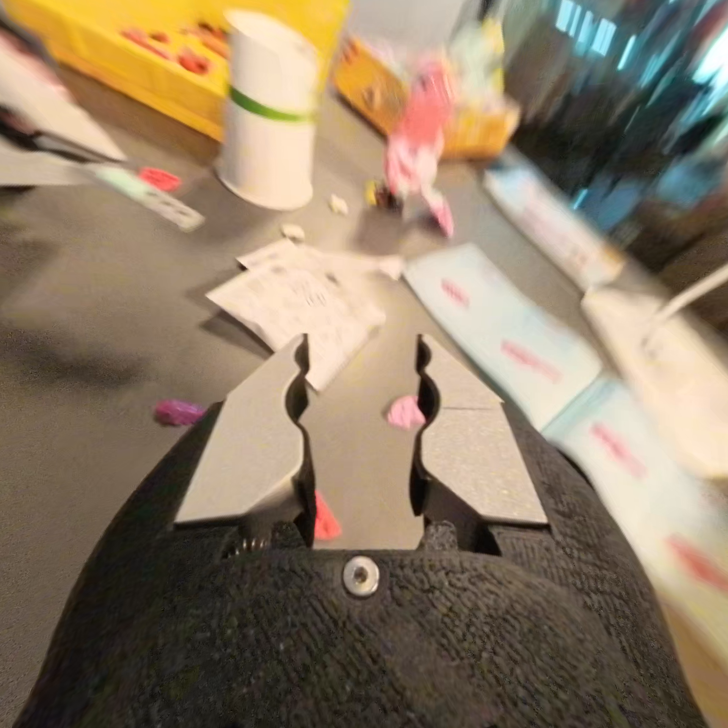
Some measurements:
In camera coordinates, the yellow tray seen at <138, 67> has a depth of 11 inches.
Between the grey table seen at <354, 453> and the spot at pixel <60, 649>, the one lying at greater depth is the grey table seen at <354, 453>.
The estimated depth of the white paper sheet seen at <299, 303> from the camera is 9 inches.
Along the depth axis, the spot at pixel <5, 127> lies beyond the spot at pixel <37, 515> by 1 inch.
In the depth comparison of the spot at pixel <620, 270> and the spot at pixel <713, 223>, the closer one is the spot at pixel <620, 270>.
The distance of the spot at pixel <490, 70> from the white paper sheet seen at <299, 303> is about 10 inches.
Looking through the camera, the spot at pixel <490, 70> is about 10 inches away.
